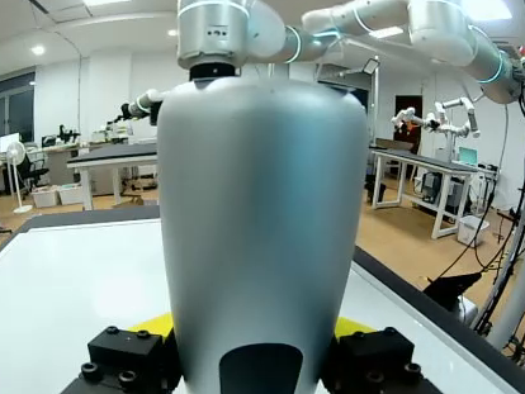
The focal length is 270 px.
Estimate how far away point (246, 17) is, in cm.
28.2
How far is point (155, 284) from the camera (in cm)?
30.0
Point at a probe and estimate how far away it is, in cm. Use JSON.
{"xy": [255, 240], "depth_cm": 6.1}
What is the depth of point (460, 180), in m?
2.812
